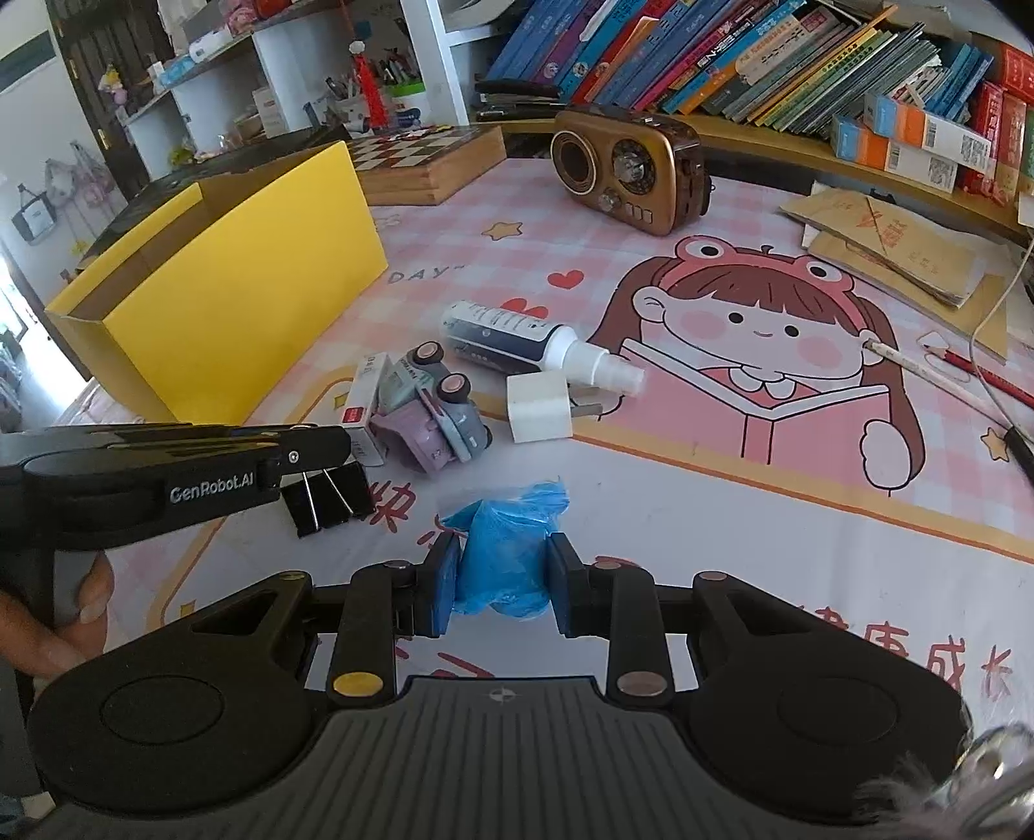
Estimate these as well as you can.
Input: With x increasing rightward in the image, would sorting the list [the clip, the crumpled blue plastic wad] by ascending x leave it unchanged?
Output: yes
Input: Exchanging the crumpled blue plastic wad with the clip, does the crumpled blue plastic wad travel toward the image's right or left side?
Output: left
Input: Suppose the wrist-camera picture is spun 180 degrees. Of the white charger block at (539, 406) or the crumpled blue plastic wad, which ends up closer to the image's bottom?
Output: the white charger block
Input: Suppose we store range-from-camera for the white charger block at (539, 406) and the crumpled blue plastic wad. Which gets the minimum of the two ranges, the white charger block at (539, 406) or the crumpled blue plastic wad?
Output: the crumpled blue plastic wad
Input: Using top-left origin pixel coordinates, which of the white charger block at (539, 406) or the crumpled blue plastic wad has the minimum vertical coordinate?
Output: the white charger block
